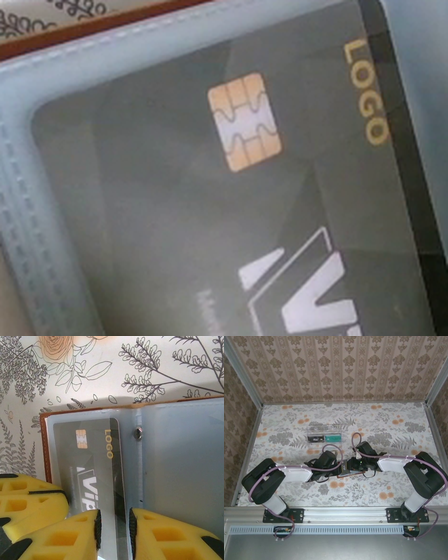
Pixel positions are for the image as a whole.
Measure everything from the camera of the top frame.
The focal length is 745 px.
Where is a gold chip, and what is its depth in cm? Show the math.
Position in the image: (239, 107)
Edge pixels: (232, 81), (257, 164)
Apparent size = √((257 − 232)² + (164 − 81)²) = 87 px
Actual size ≈ 1.1 cm
Distance = focal length × actual size / apparent size = 745 × 1.1 / 87 = 9.4 cm
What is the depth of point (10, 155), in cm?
8.1
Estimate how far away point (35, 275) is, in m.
0.083
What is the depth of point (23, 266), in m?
0.082
